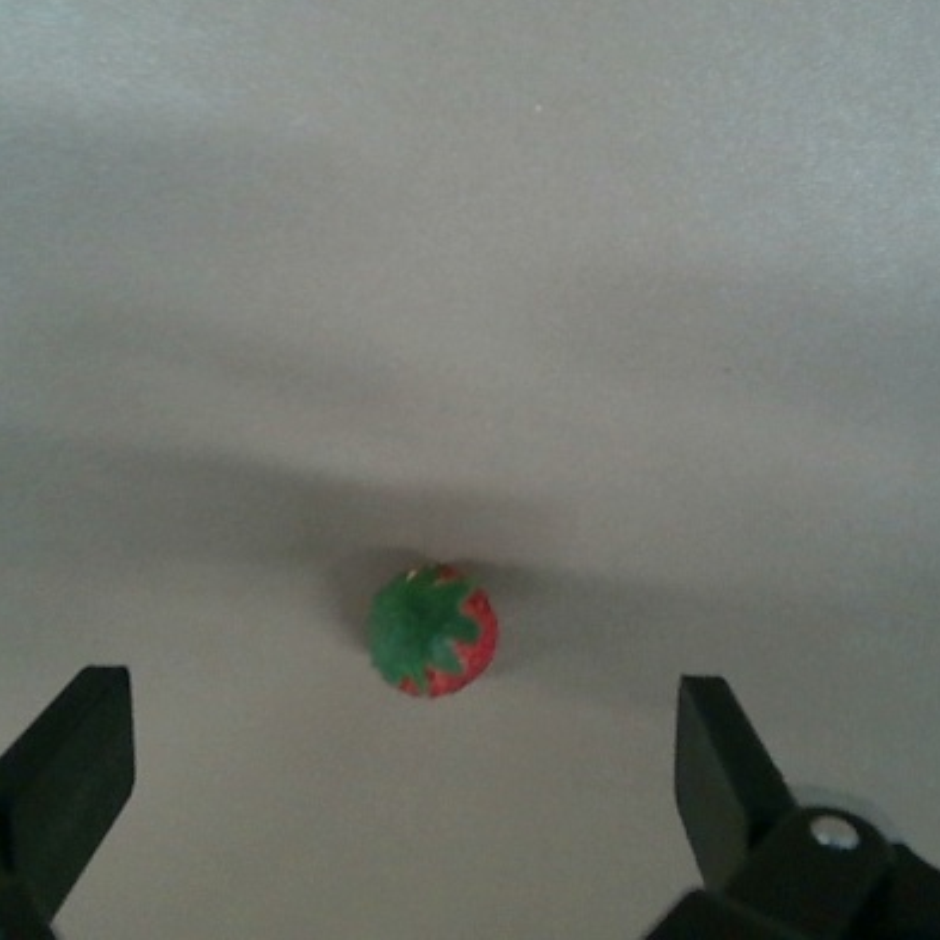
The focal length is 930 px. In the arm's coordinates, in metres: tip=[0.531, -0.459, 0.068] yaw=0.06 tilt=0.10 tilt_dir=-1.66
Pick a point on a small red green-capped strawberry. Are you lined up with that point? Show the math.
Small red green-capped strawberry: pixel (434, 627)
Spot straight below the gripper: (423, 601)
Error right in the image ≈ 0.003 m
Error up in the image ≈ -0.004 m
Image right, in the arm's axes = (cos(yaw), sin(yaw)) = (cos(0.06), sin(0.06)) = (0.998, 0.060)
Image up, in the arm's axes = (-sin(yaw), cos(yaw)) = (-0.060, 0.998)
Move = error right × image right + error up × image up = 0.003 × (0.998, 0.060) + (-0.004) × (-0.060, 0.998) = (0.003, -0.004) m
Goal = tip + move = (0.531, -0.459) + (0.003, -0.004) = (0.534, -0.463) m
Distance to move = √(0.003² + (-0.004)²) = 0.005 m
Lined up (within 0.02 m)? 0.005 < 0.02, so yes
